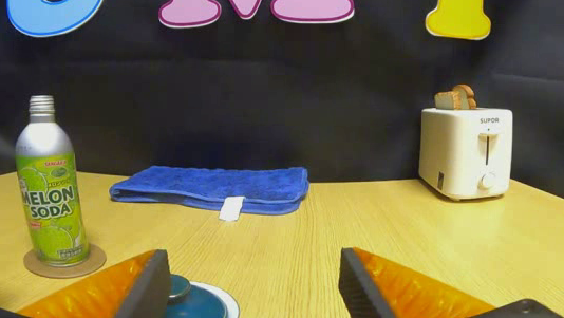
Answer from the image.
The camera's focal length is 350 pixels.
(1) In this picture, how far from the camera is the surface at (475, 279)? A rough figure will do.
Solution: 29 cm
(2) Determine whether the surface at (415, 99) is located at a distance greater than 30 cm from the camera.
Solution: yes
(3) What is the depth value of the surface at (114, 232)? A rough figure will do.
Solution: 43 cm
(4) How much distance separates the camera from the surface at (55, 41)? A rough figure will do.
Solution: 59 cm
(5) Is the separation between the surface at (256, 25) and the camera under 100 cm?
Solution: yes
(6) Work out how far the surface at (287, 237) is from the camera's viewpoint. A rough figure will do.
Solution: 46 cm
